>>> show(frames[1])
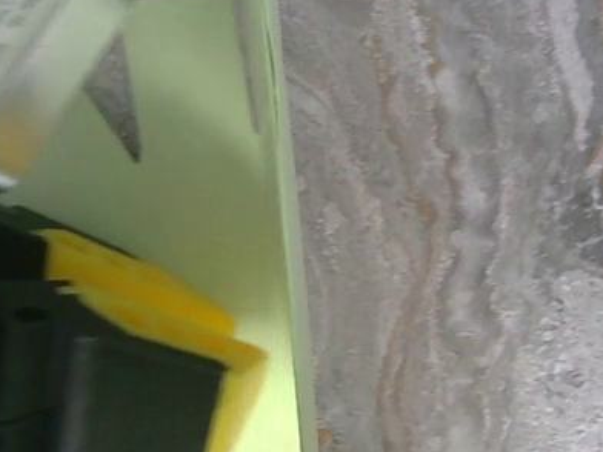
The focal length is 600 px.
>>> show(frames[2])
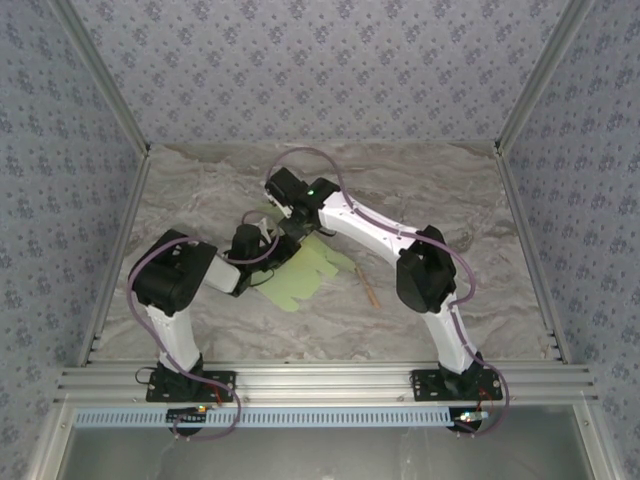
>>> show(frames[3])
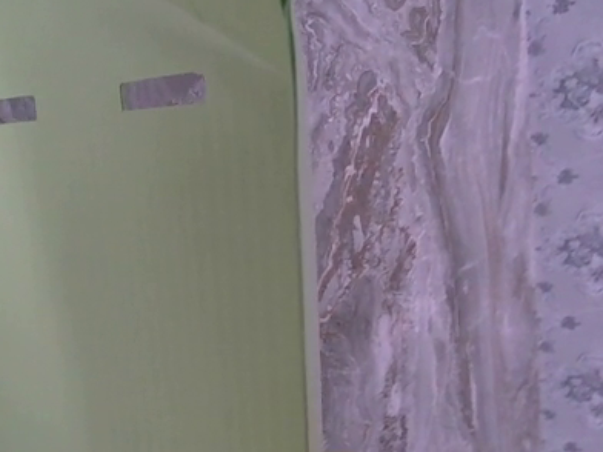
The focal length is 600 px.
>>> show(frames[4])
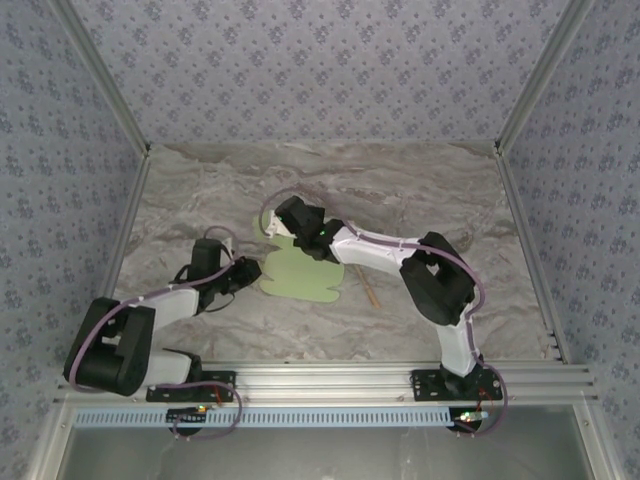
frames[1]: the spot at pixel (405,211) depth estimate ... 211 millimetres.
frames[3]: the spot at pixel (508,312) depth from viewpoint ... 404 millimetres.
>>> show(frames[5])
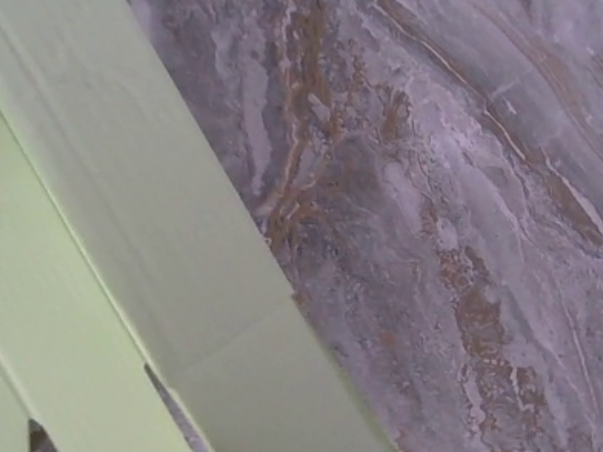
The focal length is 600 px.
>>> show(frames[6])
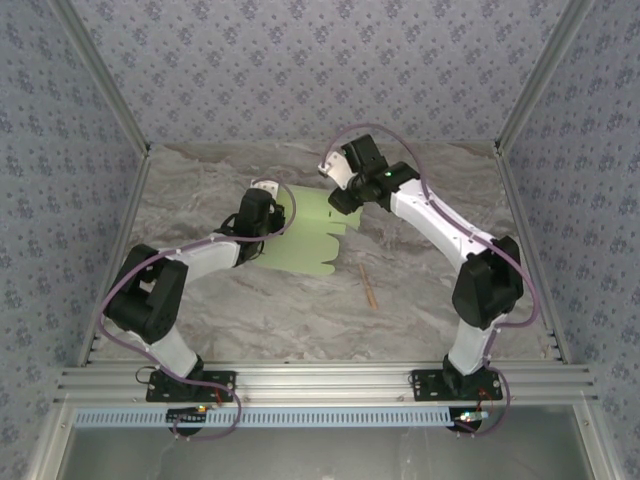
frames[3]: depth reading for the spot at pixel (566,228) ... 440 millimetres.
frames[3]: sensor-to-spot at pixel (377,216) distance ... 280 millimetres.
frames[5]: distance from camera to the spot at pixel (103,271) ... 100 millimetres.
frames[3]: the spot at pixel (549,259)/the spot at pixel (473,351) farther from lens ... The spot at pixel (549,259).
